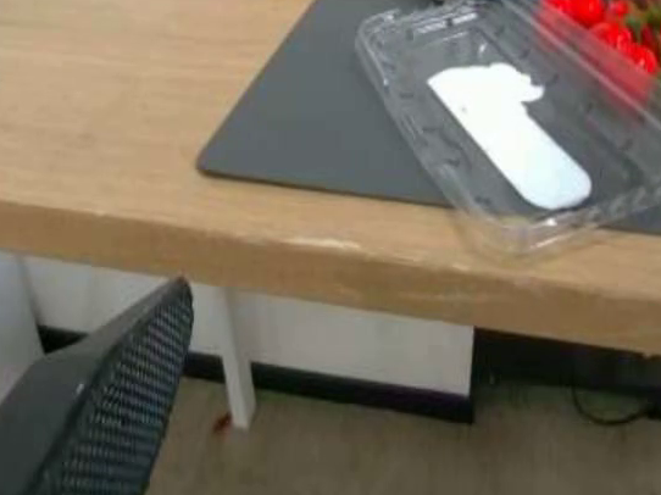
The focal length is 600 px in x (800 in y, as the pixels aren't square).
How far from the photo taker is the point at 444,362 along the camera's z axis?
108.2cm

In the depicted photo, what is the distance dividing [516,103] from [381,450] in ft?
2.790

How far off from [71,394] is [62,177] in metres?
0.205

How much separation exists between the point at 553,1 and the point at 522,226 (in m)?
0.169

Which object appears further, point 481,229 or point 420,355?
point 420,355

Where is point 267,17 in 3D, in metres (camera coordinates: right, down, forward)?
(-0.042, -0.123, 0.428)

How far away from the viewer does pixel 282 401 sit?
1.169 meters

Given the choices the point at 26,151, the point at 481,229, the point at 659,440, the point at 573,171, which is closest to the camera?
the point at 481,229

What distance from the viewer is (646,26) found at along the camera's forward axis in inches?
12.30

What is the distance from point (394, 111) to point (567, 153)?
87 millimetres

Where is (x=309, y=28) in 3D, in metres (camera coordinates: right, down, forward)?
(-0.012, -0.112, 0.406)

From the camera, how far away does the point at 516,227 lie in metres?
0.209

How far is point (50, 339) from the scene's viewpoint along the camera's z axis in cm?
127.3

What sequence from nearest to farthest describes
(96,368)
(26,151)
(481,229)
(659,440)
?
(96,368) < (481,229) < (26,151) < (659,440)

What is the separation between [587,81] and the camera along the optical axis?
0.285 metres

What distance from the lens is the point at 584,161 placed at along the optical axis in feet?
0.848

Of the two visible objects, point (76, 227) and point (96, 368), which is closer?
point (96, 368)

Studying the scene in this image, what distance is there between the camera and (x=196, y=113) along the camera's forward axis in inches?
12.59

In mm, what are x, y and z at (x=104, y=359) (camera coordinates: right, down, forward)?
(-35, 13, 98)

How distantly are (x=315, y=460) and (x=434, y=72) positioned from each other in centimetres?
83.1

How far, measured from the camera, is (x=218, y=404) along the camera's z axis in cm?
117.3

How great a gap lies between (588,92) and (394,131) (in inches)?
3.85

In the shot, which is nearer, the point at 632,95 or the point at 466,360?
the point at 632,95
